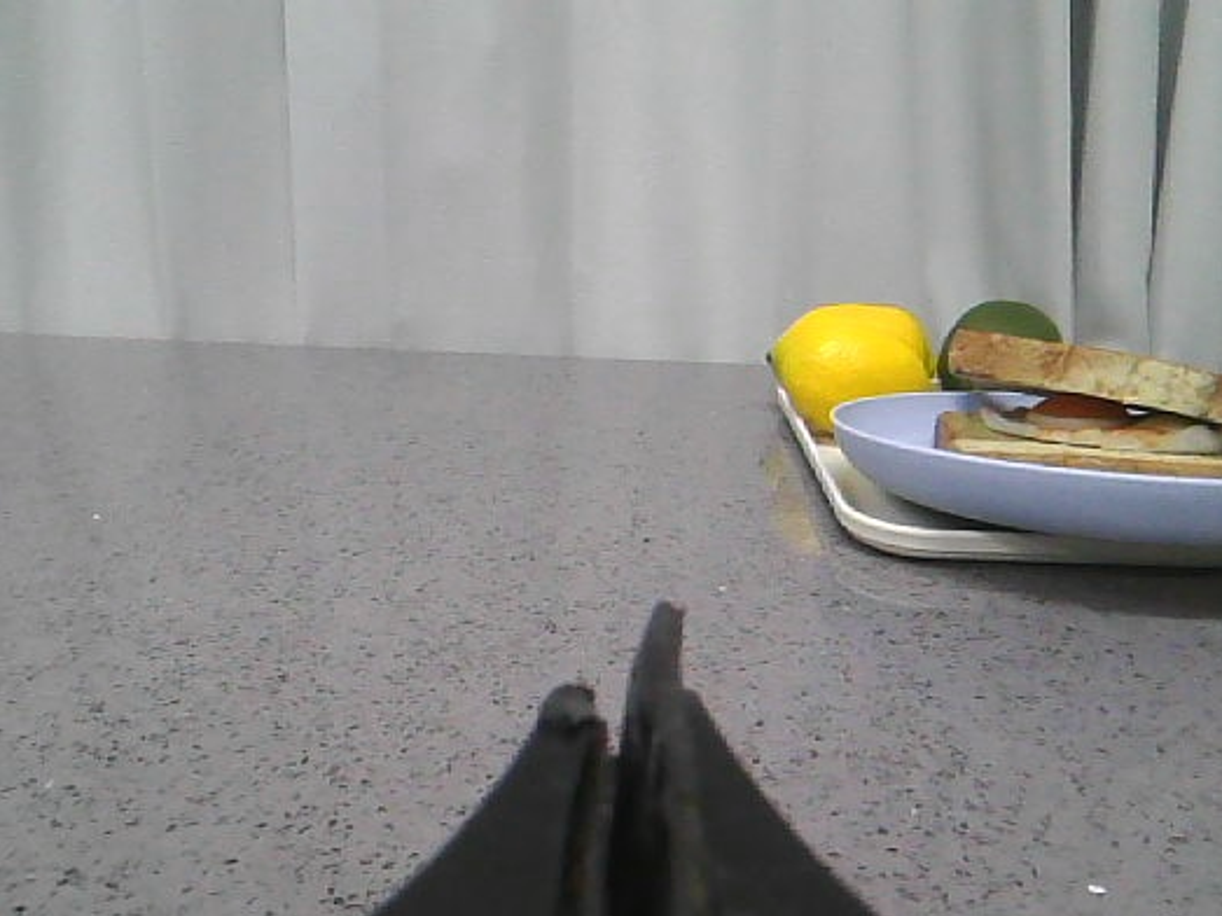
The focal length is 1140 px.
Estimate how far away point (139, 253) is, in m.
0.75
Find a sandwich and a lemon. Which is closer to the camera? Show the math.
Sandwich: at (1113, 447), depth ~ 46.4 cm
Lemon: at (849, 361), depth ~ 58.6 cm
Comparison: 46.4 < 58.6
Closer: sandwich
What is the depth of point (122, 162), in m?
0.73
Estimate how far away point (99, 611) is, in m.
0.38
